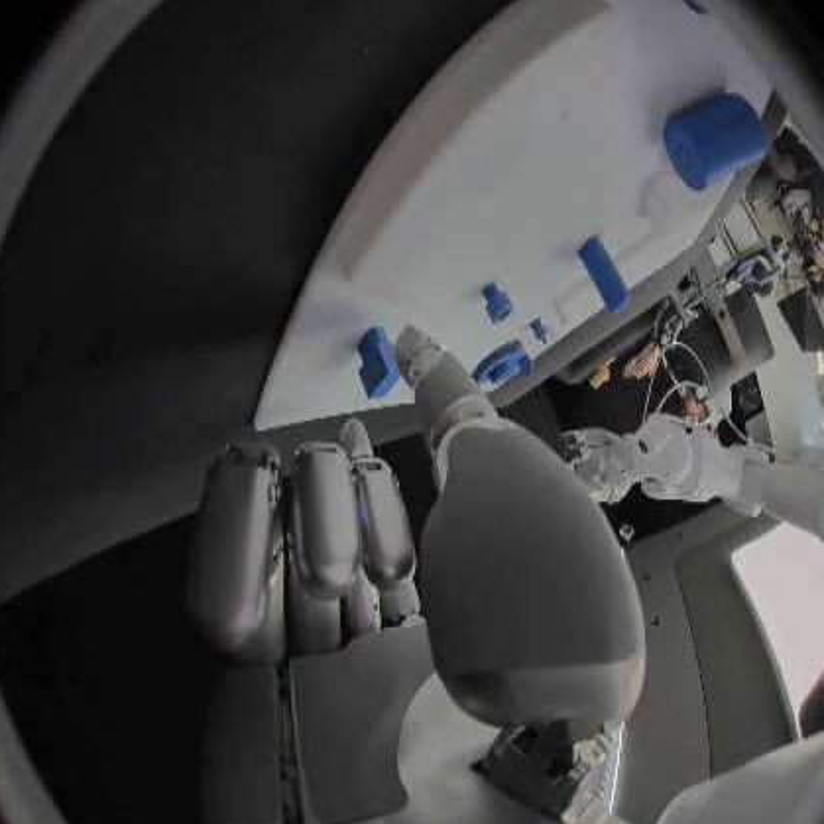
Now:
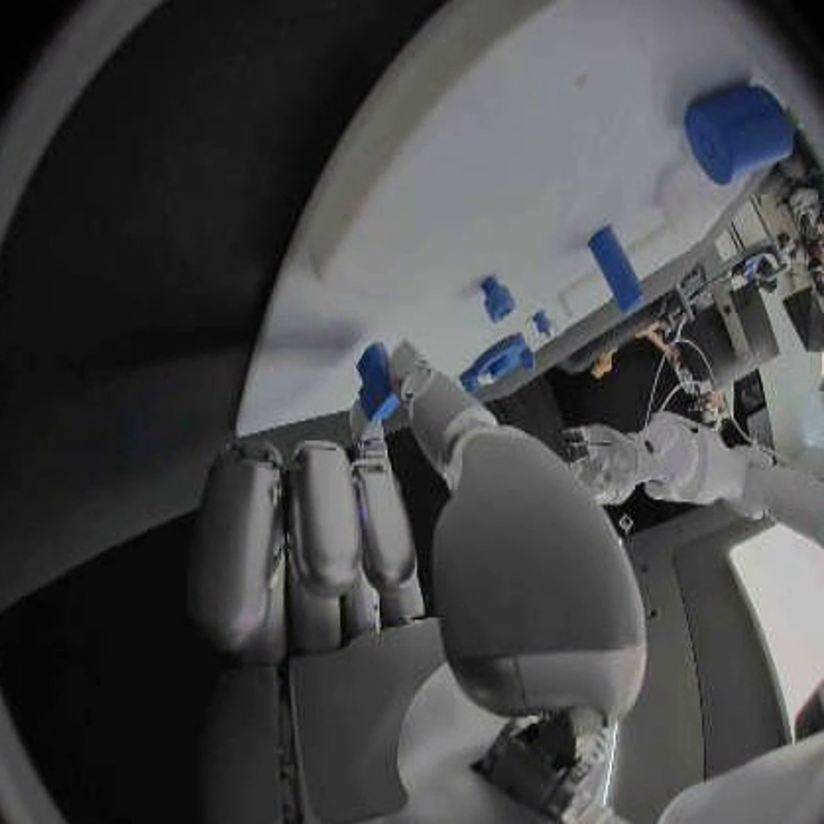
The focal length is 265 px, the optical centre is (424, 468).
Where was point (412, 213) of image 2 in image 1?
[428, 227]
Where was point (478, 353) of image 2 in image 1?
[480, 358]
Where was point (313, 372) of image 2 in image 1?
[330, 370]
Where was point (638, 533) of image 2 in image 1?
[639, 542]
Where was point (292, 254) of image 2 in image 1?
[322, 258]
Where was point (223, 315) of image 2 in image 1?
[255, 310]
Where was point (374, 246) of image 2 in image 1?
[396, 254]
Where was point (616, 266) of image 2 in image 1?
[605, 274]
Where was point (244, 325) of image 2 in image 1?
[273, 321]
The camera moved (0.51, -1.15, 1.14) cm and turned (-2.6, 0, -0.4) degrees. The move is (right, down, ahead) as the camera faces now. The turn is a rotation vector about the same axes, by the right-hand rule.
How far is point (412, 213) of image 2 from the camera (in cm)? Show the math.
Match in image 1: (428, 227)
Lens distortion: too large to triangulate
Depth ~ 5.9 cm
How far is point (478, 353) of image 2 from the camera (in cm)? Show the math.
Match in image 1: (480, 358)
Lens distortion: too large to triangulate
Depth ~ 24.4 cm
